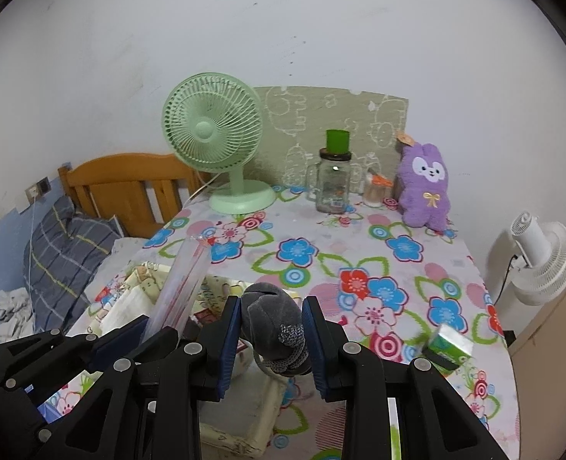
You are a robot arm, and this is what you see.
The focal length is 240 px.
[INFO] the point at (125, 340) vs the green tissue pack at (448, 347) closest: the point at (125, 340)
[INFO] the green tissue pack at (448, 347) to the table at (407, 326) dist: 0.097 meters
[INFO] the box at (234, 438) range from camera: 0.110 meters
